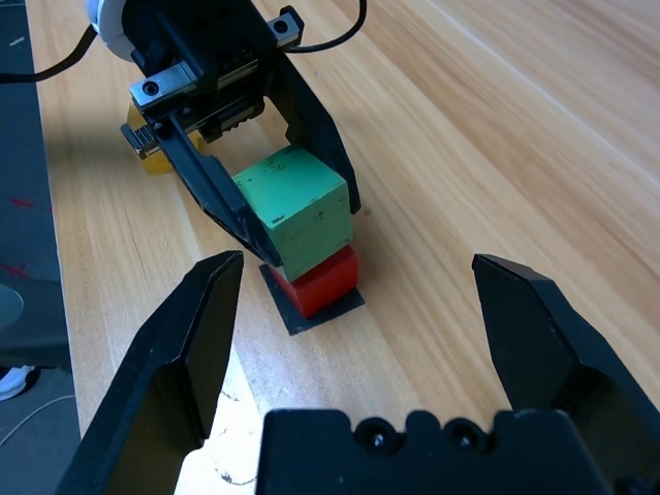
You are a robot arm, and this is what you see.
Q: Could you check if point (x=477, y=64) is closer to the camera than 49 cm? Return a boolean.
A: True
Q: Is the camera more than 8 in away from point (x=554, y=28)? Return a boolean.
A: True
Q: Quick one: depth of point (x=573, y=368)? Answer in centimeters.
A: 8.1 cm.
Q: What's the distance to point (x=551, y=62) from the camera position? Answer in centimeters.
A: 35.1 cm.
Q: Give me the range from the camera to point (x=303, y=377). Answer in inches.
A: 8.9 in.
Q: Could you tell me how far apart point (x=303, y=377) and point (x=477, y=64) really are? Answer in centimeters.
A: 30.4 cm.
